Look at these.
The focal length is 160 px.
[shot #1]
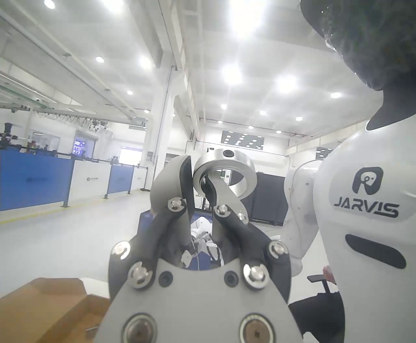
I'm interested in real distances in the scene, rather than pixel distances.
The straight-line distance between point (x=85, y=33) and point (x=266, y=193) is 613cm.
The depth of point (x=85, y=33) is 351cm.
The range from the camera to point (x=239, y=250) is 7cm.
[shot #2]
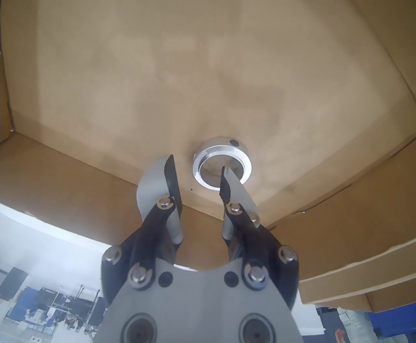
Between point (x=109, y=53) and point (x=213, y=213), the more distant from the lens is point (x=213, y=213).
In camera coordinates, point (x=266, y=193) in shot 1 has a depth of 407cm.
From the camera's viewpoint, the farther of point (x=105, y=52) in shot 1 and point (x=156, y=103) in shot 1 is point (x=156, y=103) in shot 1.
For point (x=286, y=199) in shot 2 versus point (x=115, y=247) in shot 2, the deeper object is point (x=286, y=199) in shot 2.
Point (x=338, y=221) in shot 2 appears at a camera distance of 14cm.
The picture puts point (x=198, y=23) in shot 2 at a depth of 8cm.
